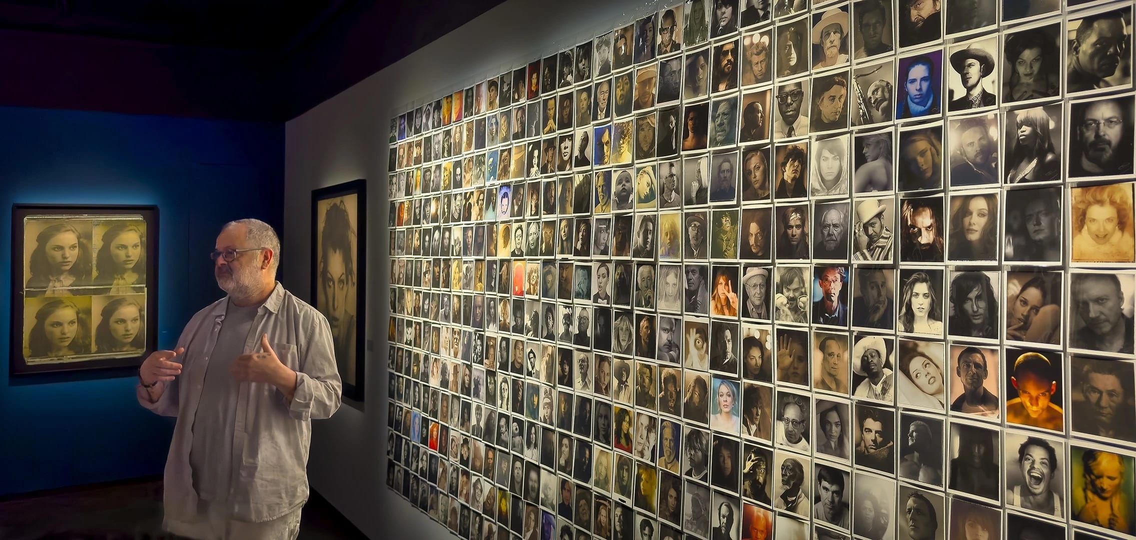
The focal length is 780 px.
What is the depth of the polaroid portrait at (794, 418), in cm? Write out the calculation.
Endpoints: (794, 394), (792, 448)
Real span ≈ 14.8 cm
Span in the image = sqrt((794 - 792)^2 + (448 - 394)^2) = 54 px
Depth = focal length * real span / span in the image = 780 * 14.8 / 54 = 213.8 cm
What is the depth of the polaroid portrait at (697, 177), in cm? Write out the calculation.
Endpoints: (696, 157), (696, 205)
Real span ≈ 15.3 cm
Span in the image = 205 - 157 = 48 px
Depth = focal length * real span / span in the image = 780 * 15.3 / 48 = 248.6 cm
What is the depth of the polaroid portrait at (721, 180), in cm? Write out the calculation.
Endpoints: (724, 153), (721, 201)
Real span ≈ 14.7 cm
Span in the image = sqrt((724 - 721)^2 + (201 - 153)^2) = 48 px
Depth = focal length * real span / span in the image = 780 * 14.7 / 48 = 238.9 cm
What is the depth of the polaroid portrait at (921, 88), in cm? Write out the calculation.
Endpoints: (919, 55), (918, 116)
Real span ≈ 14.3 cm
Span in the image = sqrt((919 - 918)^2 + (116 - 55)^2) = 61 px
Depth = focal length * real span / span in the image = 780 * 14.3 / 61 = 182.9 cm
